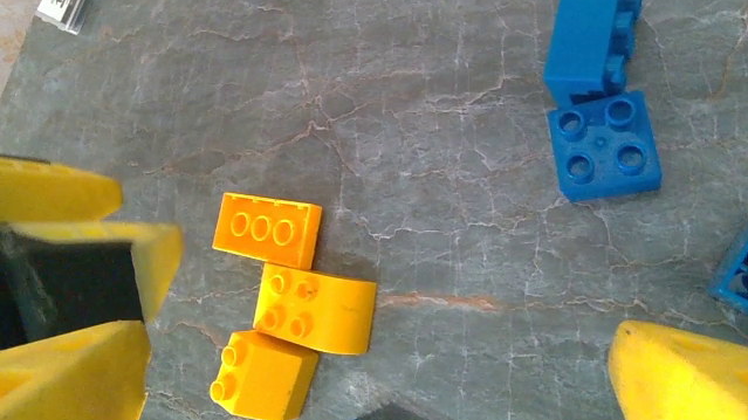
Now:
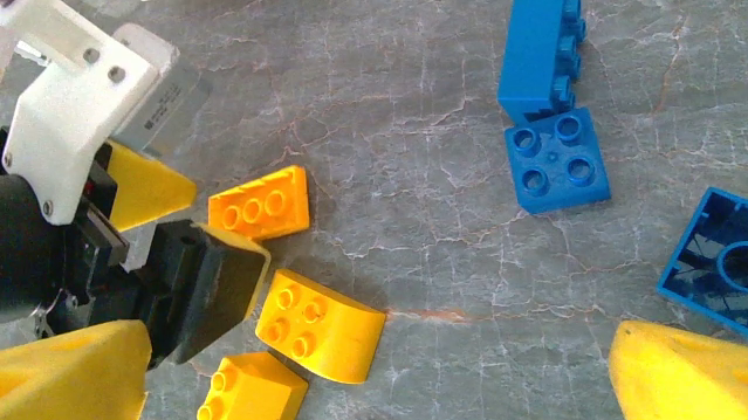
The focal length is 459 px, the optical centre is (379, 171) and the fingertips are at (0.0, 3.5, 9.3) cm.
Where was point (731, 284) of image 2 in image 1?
out of view
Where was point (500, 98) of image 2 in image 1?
[546, 78]
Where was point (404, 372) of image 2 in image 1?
[429, 358]
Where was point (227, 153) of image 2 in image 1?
[250, 126]
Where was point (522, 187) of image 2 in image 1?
[566, 173]
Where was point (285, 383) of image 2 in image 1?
[295, 354]
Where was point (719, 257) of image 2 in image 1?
out of view
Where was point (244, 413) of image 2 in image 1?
[256, 387]
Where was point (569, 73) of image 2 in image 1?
[624, 52]
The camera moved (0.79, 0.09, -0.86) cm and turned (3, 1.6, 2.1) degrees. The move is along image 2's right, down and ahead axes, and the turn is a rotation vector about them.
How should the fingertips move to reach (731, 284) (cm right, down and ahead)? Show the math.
Same point in image 1: out of view, so can't triangulate
Depth by eye ≈ 11.7 cm
Right of the camera = (x - centre x) * depth / focal length = (731 - 379) * 11.7 / 459 = 9.0 cm
Down from the camera = (y - centre y) * depth / focal length = (284 - 171) * 11.7 / 459 = 2.9 cm
Offset = (right, down, depth) - fingertips = (9.0, 2.9, 11.7) - (0.0, 3.5, 9.3) = (9.0, -0.6, 2.4) cm
Between the fingers? no
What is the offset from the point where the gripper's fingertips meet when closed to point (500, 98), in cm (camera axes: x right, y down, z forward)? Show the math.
Same point in image 1: (546, 78)
Lens distortion: small
Without the rotation = (546, 78) rotated by (-3, -1.6, -2.1) degrees = (527, 98)
Parallax in x = 527 - 500 = 27 px
Pixels from centre = 527 - 379 = 148 px
Depth = (focal length * move right - pixels from centre * move ahead) / parallax = (459 * 0.79 - 148 * (-0.86)) / 27 = (362.61 - (-127.28)) / 27 = 489.89 / 27 = 18.1 cm
Right of the camera = (x - centre x) * depth / focal length = (500 - 379) * 18.1 / 459 = 4.8 cm
Down from the camera = (y - centre y) * depth / focal length = (98 - 171) * 18.1 / 459 = -2.9 cm
Offset = (right, down, depth) - fingertips = (4.8, -2.9, 18.1) - (0.0, 3.5, 9.3) = (4.8, -6.4, 8.8) cm
Between the fingers? no
